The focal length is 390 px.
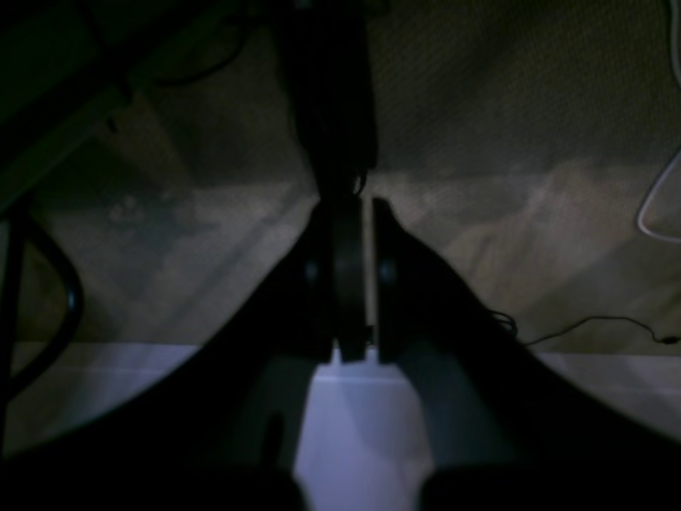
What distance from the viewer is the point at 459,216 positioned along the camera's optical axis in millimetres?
743

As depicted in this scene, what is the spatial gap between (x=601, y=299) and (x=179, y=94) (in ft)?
3.19

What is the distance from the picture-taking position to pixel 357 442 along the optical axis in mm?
1057

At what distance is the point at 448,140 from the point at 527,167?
0.485 feet

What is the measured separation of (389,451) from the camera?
1039 mm

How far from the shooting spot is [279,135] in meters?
0.68

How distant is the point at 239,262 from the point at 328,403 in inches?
19.02

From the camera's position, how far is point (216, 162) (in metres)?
0.75

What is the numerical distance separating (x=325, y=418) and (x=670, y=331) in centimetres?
92.7

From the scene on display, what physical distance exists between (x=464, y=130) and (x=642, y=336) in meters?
0.79

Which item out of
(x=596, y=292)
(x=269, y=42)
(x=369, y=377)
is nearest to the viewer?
(x=269, y=42)

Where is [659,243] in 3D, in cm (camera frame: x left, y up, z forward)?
(-63.1, 2.3, 72.5)

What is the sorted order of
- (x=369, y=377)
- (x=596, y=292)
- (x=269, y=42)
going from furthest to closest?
(x=369, y=377), (x=596, y=292), (x=269, y=42)

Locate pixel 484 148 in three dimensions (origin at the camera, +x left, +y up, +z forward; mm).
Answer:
(-239, 176, 630)

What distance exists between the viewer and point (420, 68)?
55.1cm

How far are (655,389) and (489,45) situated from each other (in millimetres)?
1030

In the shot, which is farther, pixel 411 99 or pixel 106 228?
pixel 106 228

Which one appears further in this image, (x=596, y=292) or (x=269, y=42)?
(x=596, y=292)

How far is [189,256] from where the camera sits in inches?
38.30

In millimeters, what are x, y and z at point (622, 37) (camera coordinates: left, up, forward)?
(-370, 285, 483)

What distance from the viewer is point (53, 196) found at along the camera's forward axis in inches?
34.89

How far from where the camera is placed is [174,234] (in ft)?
3.01

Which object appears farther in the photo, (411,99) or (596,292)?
(596,292)
